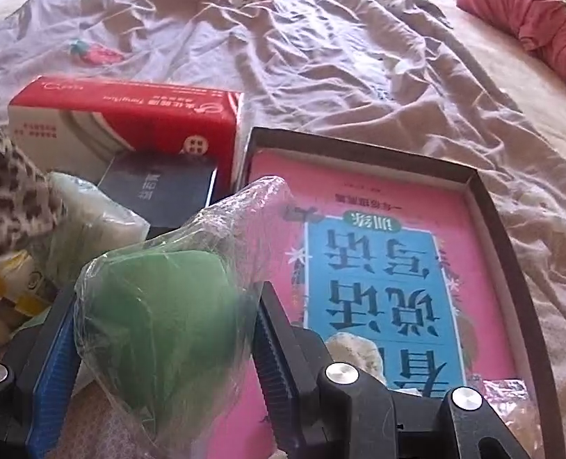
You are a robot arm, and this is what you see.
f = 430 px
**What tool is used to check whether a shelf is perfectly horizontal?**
A spirit level

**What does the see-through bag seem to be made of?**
Thin clear plastic

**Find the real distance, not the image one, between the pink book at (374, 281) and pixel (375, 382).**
22 centimetres

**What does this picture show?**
A gripper is near a green object in a clear plastic bag, with a pink book in a dark-edged tray and some boxes on a rumpled cloth.

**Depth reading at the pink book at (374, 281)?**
30 centimetres

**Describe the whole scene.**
Several items are spread out on a wrinkled, pale cloth. A pink book with a blue panel of Chinese characters lies in a dark-edged tray on the right, while a red and white box, a small dark box and some wrapped items are on the left. Black gripper parts reach in from the bottom, around a green object in a clear bag.

